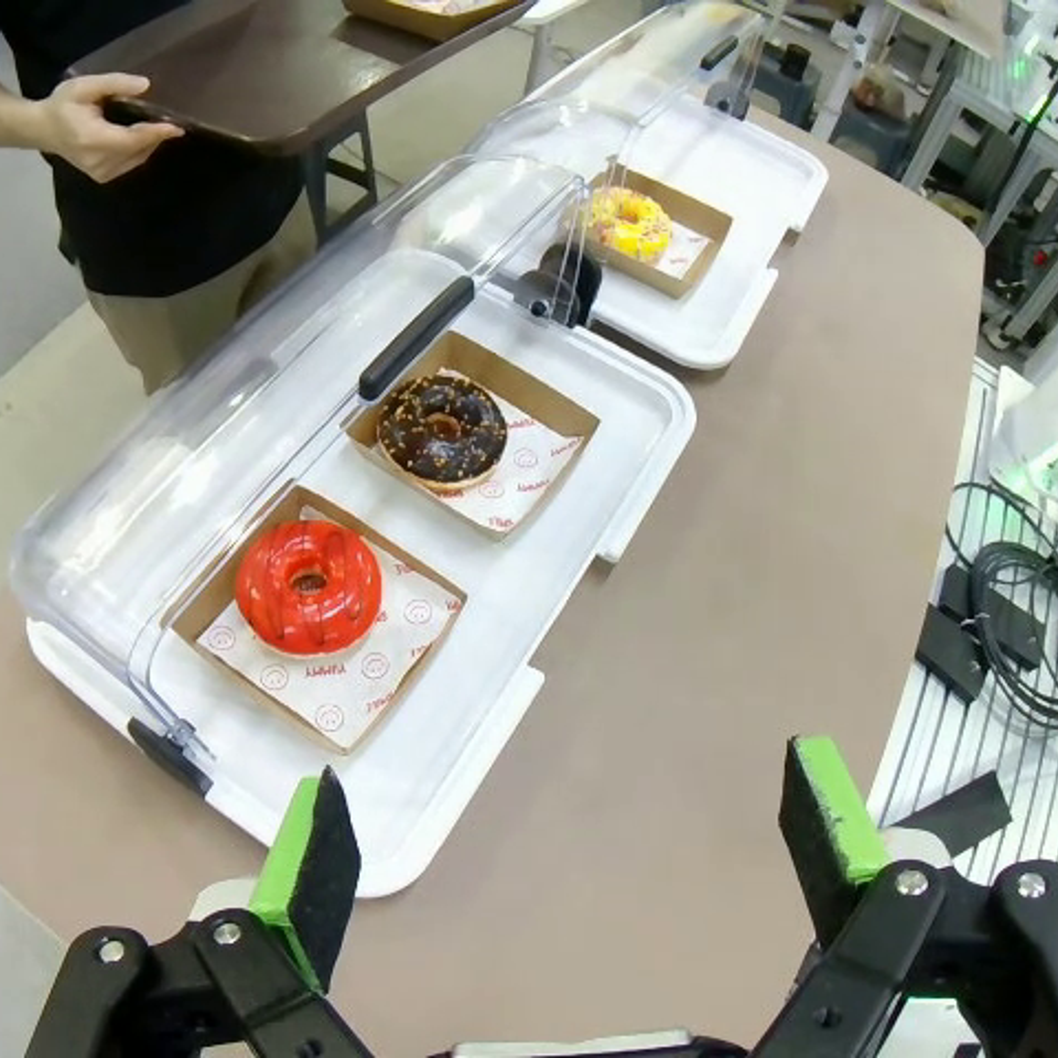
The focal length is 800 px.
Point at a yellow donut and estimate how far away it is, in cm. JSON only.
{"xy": [631, 221], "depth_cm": 71.7}
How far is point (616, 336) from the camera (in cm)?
67.3
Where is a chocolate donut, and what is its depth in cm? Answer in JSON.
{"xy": [439, 424], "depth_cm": 56.8}
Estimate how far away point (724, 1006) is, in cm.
42.6
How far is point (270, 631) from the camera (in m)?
0.468
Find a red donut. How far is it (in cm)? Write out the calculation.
Position in the image: (307, 578)
Edges: (236, 588), (380, 588)
Size in the image = 380 - 236 = 144 px
Physical size ≈ 9.0 cm
Depth = focal length * physical size / size in the image = 800 * 9.0 / 144 = 50.0 cm
